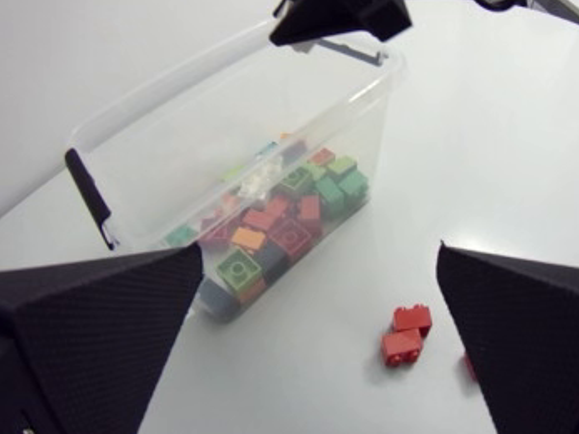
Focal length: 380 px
Input: The spot at pixel <574, 311> closer than the spot at pixel <274, 104>?
Output: yep
Input: how far away is the spot at pixel <356, 244> from the camera in this shot
[millimetres] Digits only.
Output: 402
Input: Say the depth of the spot at pixel <516, 316>. [millimetres] Digits only.
Output: 66
Input: Camera-to-spot at pixel <134, 413> range? [millimetres] Digits only.
Output: 73
Input: For this photo, is the spot at pixel <239, 286> or the spot at pixel <369, 249> closer to the camera?
Output: spot at pixel <239, 286>
Input: How long would a straight line from the spot at pixel <574, 311> to the spot at pixel <516, 316> be? [millimetres] Digits only.
Output: 19
